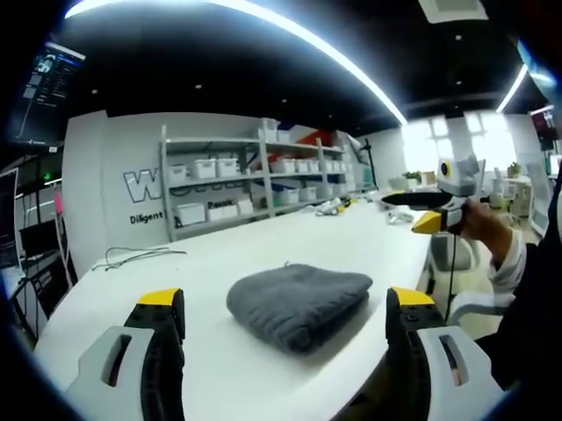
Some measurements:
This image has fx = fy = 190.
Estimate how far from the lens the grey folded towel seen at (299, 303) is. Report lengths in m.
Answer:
0.209m
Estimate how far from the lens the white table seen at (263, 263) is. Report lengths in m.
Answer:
0.545m
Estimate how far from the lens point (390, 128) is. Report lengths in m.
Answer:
4.805m
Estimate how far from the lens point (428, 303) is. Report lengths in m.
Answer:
0.071m
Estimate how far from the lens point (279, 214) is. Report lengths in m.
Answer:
3.404m
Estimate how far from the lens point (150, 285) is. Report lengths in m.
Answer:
0.409m
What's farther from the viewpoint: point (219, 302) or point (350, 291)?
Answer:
point (219, 302)
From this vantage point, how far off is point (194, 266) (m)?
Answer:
0.568m
